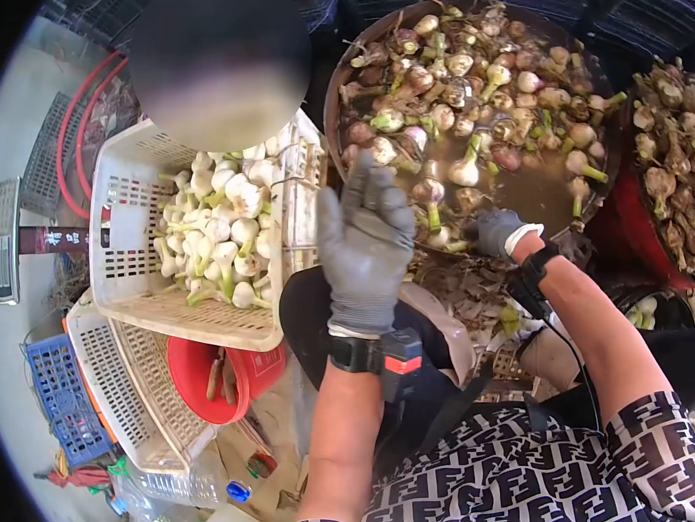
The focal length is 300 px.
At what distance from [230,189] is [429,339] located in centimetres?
40.4

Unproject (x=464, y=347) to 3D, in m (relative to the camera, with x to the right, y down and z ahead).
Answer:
(0.212, 0.163, 0.503)

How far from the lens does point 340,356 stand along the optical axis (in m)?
0.270

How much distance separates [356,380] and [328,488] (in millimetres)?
118

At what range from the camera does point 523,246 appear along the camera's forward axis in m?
0.324

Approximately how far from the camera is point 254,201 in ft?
1.483

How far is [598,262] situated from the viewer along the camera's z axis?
69.6 cm

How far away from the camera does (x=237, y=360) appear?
565 millimetres

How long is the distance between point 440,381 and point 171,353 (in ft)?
2.053

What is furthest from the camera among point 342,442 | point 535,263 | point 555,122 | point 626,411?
point 555,122

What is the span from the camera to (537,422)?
268 millimetres

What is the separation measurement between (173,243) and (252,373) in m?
0.346

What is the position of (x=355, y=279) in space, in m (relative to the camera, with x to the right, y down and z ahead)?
(0.007, 0.016, 0.262)

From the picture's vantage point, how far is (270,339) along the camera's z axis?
36.1cm

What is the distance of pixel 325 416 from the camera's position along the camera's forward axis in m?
0.281

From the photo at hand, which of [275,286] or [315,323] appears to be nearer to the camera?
[315,323]

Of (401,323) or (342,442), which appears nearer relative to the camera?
(342,442)

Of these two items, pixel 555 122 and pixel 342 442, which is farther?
pixel 555 122

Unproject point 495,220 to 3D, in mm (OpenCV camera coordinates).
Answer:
(217, -61, 399)

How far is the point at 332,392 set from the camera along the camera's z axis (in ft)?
0.921

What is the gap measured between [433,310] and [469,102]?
407mm

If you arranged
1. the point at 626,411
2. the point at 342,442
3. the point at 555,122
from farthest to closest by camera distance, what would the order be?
1. the point at 555,122
2. the point at 342,442
3. the point at 626,411

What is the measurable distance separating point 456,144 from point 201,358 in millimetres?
779
